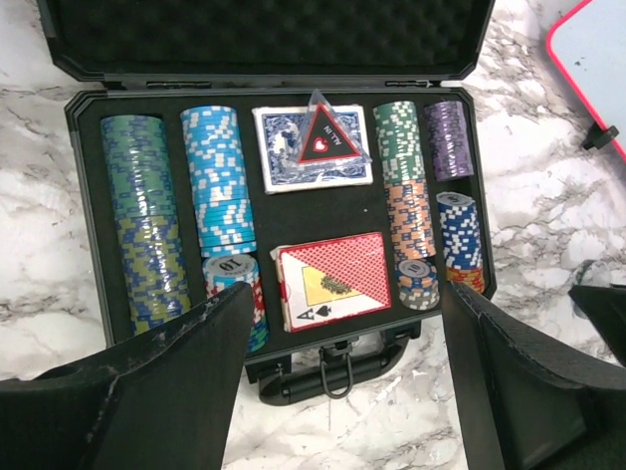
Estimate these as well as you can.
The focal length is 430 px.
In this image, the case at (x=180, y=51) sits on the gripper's left.
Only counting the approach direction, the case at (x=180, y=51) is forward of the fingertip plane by 220 mm.
